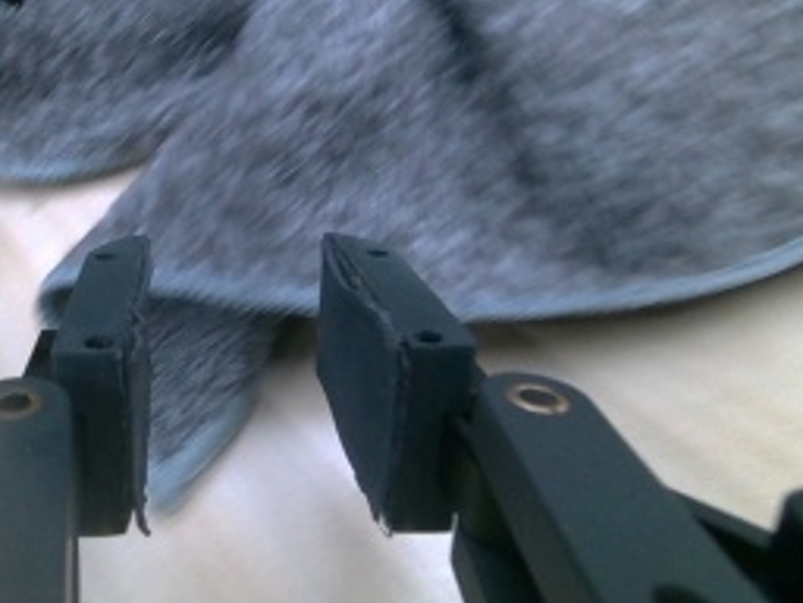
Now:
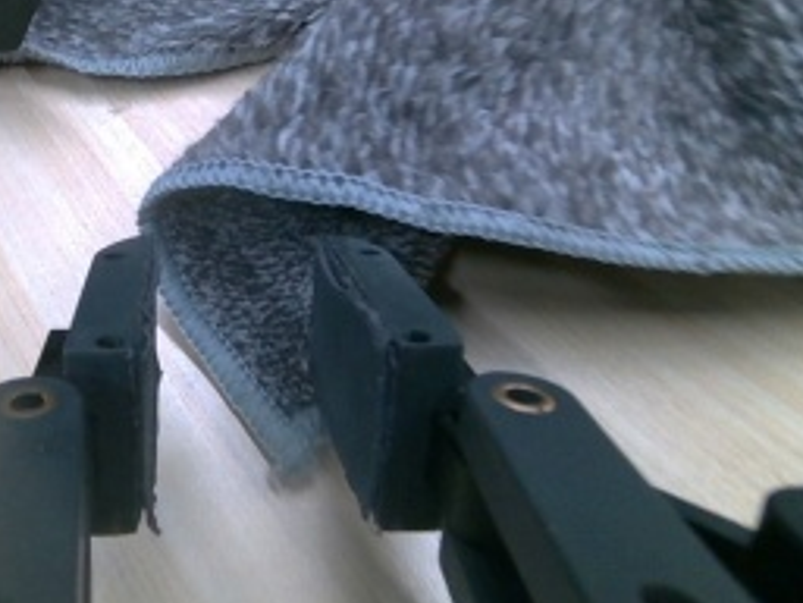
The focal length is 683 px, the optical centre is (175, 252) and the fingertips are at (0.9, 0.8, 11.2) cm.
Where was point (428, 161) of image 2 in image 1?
[255, 245]
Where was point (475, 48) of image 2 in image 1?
[290, 153]
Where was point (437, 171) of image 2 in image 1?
[263, 252]
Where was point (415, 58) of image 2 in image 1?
[242, 165]
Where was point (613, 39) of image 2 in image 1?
[420, 127]
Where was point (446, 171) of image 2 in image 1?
[272, 251]
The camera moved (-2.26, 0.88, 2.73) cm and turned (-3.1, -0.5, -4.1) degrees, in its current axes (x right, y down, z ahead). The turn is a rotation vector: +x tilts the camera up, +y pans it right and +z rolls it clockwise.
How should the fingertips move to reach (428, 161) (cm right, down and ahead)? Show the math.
Match in image 1: (255, 245)
Lens distortion: small
Corrected for the turn = (255, 245) rotated by (3.1, 0.5, 4.1) degrees = (263, 214)
Parallax in x = 263 − 428 = -165 px
Pixels from centre = 263 − 175 = 88 px
Depth = (focal length × move right − pixels from centre × move ahead) ÷ parallax = (683 × (-2.26) − 88 × 2.73) ÷ (-165) = (-1543.58 − 240.24) ÷ (-165) = -1783.82 ÷ (-165) = 10.8 cm
Right of the camera = (x − centre x) × depth ÷ focal length = (428 − 175) × 10.8 ÷ 683 = 4.0 cm
Down from the camera = (y − centre y) × depth ÷ focal length = (161 − 252) × 10.8 ÷ 683 = -1.4 cm
From the fingertips = (right, down, depth) − fingertips = (4.0, -1.4, 10.8) − (0.9, 0.8, 11.2) = (3.1, -2.2, -0.4) cm
Between the fingers? no
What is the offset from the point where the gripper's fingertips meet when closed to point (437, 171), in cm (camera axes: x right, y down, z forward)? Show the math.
Match in image 1: (263, 252)
Lens distortion: small
Corrected for the turn = (263, 252) rotated by (3.1, 0.5, 4.1) degrees = (270, 222)
Parallax in x = 270 − 437 = -167 px
Pixels from centre = 270 − 175 = 95 px
Depth = (focal length × move right − pixels from centre × move ahead) ÷ parallax = (683 × (-2.26) − 95 × 2.73) ÷ (-167) = (-1543.58 − 259.35) ÷ (-167) = -1802.93 ÷ (-167) = 10.8 cm
Right of the camera = (x − centre x) × depth ÷ focal length = (437 − 175) × 10.8 ÷ 683 = 4.1 cm
Down from the camera = (y − centre y) × depth ÷ focal length = (171 − 252) × 10.8 ÷ 683 = -1.3 cm
From the fingertips = (right, down, depth) − fingertips = (4.1, -1.3, 10.8) − (0.9, 0.8, 11.2) = (3.2, -2.1, -0.4) cm
Between the fingers? no
